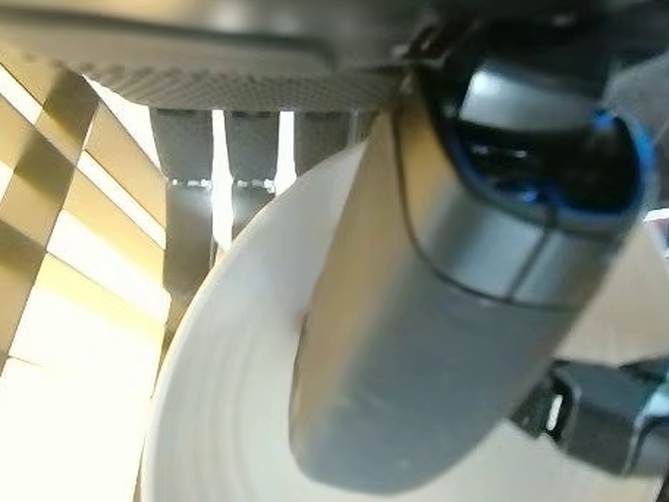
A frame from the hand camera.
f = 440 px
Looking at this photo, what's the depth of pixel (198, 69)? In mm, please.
61 mm
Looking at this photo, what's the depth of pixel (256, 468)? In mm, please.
128 mm
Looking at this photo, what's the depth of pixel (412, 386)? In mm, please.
74 mm
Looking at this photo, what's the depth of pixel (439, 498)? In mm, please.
156 mm
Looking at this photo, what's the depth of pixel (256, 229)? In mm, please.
101 mm
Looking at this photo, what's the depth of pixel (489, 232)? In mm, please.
48 mm
